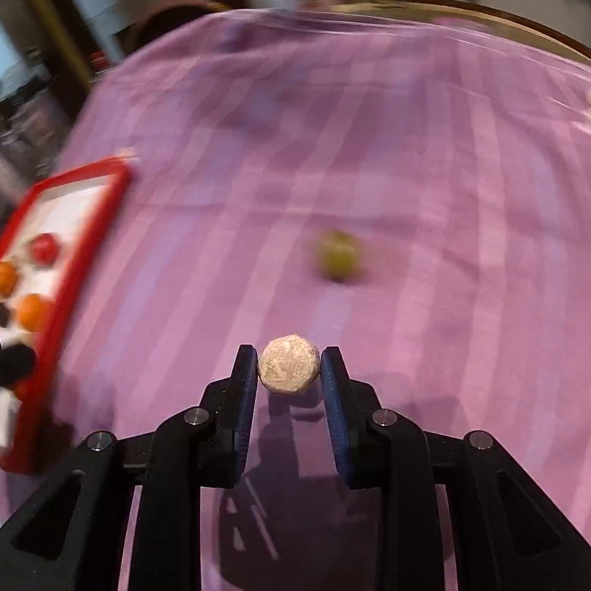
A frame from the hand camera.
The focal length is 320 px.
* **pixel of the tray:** 101,171
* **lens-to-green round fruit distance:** 0.166 m
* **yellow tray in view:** false
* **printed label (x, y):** not in view
